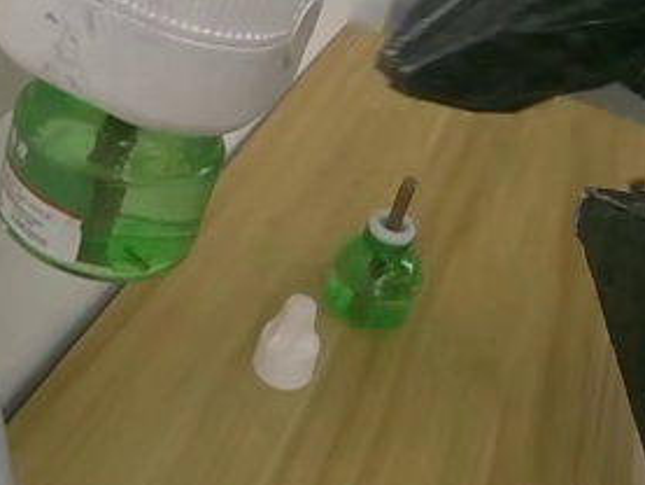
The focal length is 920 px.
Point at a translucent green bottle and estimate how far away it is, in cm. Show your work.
Pixel: (101, 194)
Endpoints: (5, 160), (200, 223)
Apparent size = √((200 − 5)² + (223 − 160)²) = 205 px
True size ≈ 4.1 cm
Distance = focal length × true size / apparent size = 920 × 4.1 / 205 = 18.4 cm
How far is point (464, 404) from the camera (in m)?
0.403
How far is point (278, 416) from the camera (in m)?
0.384
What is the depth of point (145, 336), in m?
0.411
